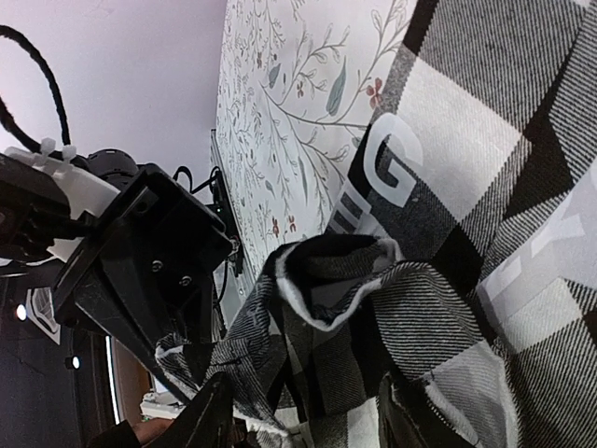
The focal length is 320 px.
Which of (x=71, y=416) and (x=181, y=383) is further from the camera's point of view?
(x=71, y=416)

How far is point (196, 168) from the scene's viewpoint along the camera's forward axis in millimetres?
703

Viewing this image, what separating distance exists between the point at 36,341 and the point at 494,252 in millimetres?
4314

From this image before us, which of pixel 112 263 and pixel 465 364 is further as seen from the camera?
pixel 112 263

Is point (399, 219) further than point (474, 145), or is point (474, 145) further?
point (399, 219)

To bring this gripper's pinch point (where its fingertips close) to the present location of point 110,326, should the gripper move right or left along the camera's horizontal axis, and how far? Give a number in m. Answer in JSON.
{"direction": "left", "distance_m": 0.083}

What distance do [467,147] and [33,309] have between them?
168.83 inches

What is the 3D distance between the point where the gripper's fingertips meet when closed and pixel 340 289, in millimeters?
34

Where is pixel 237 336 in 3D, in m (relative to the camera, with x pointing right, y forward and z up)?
(-0.020, 0.097, -0.037)

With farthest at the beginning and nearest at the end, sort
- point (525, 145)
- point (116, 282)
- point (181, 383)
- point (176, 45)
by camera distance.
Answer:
1. point (176, 45)
2. point (116, 282)
3. point (181, 383)
4. point (525, 145)

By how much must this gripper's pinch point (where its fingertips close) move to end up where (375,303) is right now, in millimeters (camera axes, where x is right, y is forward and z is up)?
(22, 1, 27)

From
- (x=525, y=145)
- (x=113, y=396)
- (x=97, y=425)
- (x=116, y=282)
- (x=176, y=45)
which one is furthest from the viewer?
(x=113, y=396)

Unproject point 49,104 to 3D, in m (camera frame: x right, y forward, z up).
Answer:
(-0.476, 0.447, 0.225)

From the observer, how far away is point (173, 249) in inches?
6.26

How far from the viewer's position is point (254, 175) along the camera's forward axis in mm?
345

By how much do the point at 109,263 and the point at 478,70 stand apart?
153mm

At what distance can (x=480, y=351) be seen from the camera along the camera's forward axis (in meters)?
0.068

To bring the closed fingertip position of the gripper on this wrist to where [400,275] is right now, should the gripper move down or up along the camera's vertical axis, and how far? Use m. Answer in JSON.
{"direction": "up", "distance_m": 0.037}

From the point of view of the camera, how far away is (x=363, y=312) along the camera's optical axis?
0.336ft

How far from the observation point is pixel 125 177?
0.187 metres

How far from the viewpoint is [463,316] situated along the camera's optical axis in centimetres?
7.4

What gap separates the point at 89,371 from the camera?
11.071 ft

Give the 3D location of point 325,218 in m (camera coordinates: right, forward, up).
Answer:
(0.015, 0.195, 0.002)

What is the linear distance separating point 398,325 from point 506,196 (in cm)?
4.8

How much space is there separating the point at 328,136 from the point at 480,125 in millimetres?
113

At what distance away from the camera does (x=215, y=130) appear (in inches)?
25.21

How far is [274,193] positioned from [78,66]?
1.532ft
